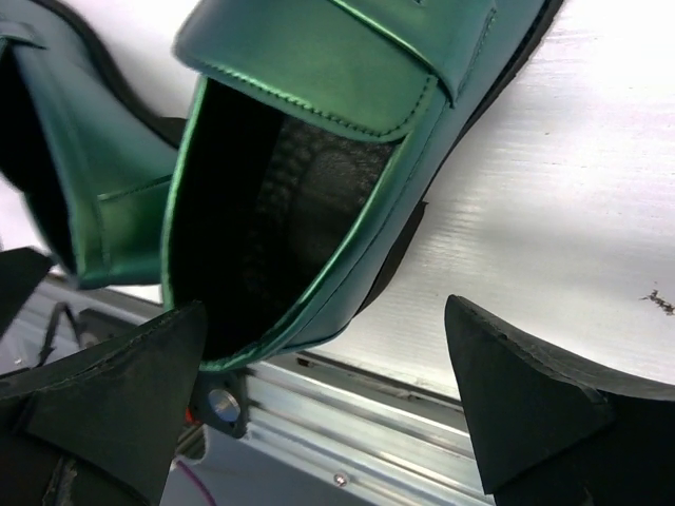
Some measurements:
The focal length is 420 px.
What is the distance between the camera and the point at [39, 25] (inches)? 9.7 in
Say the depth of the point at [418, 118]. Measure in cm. 12.4 cm
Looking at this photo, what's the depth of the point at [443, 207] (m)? 0.203 m
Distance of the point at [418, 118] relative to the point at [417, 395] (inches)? 7.1 in
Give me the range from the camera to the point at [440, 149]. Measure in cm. 14.3 cm
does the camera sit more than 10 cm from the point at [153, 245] yes
